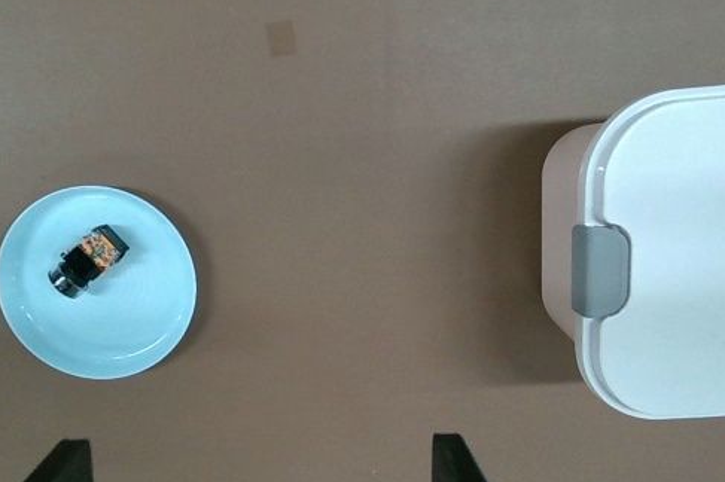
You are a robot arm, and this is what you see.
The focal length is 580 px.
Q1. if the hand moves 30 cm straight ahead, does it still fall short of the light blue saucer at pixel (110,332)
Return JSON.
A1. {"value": true}

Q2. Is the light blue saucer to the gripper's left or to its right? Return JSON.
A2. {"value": "left"}

